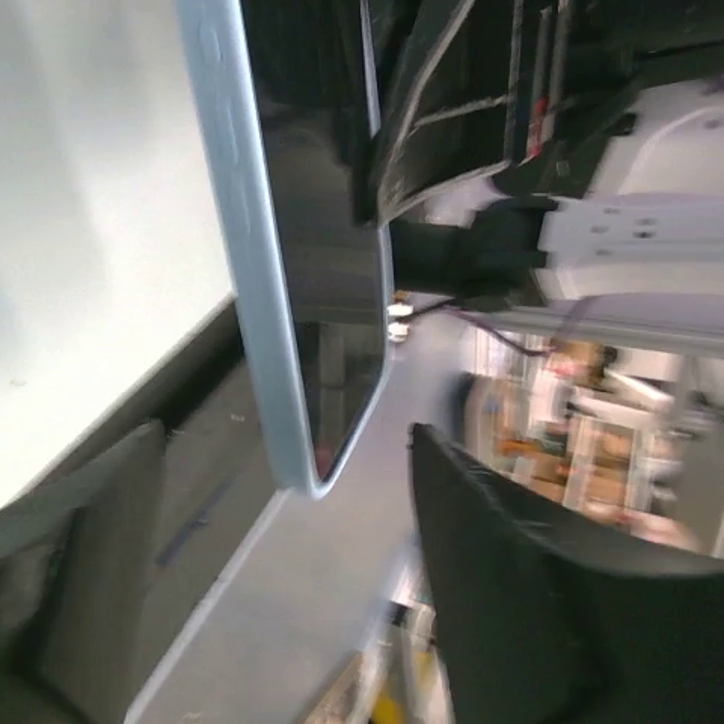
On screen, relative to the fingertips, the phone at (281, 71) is higher.
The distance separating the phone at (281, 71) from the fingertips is 0.084 metres.
